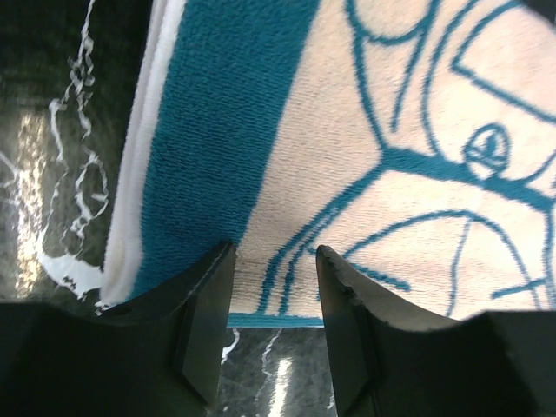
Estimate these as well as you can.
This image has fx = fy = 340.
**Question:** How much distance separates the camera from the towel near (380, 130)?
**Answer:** about 6 in

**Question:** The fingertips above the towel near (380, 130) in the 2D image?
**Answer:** no

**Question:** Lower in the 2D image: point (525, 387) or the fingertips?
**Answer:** point (525, 387)

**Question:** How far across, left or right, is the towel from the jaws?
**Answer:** right 2 in

